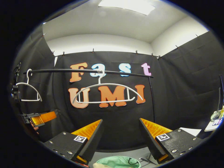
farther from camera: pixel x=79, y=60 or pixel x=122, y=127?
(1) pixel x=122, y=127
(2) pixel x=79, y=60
(2)

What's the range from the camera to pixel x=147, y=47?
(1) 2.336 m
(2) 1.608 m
(1)

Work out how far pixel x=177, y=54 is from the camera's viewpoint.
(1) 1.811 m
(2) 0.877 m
(2)

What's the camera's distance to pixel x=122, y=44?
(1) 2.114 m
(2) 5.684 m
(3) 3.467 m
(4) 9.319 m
(1)

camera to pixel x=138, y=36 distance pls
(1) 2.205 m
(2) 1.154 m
(1)

